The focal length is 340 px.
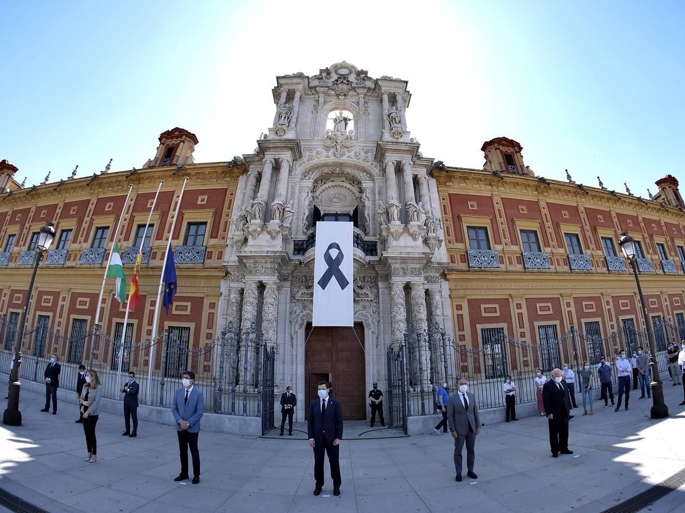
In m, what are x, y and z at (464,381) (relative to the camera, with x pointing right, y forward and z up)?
(2.41, 6.45, -2.44)

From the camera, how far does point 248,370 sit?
40.0ft

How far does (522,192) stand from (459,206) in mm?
4182

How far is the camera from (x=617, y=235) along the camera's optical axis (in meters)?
18.9

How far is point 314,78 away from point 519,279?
14721mm

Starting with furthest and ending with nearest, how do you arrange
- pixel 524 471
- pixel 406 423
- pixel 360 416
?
1. pixel 360 416
2. pixel 406 423
3. pixel 524 471

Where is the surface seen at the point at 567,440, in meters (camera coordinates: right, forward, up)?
(5.02, 7.12, -4.07)

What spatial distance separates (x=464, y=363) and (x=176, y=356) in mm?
12244

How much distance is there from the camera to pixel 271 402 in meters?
11.8

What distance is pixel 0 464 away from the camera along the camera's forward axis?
6.30 m

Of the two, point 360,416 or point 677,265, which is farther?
point 677,265

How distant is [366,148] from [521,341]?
38.0ft

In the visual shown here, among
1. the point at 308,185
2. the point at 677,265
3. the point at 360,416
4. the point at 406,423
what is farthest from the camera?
the point at 677,265

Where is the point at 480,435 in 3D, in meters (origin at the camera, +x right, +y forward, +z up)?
(3.86, 9.12, -4.97)

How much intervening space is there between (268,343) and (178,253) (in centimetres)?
717

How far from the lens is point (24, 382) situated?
14.4m

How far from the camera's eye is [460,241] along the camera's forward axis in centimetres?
1614

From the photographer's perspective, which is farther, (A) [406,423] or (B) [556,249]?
(B) [556,249]

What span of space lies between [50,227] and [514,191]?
64.3 ft

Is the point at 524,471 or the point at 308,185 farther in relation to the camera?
the point at 308,185

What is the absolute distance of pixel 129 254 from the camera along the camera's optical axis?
1769 centimetres

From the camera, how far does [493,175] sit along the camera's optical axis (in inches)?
686

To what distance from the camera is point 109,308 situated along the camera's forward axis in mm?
17381
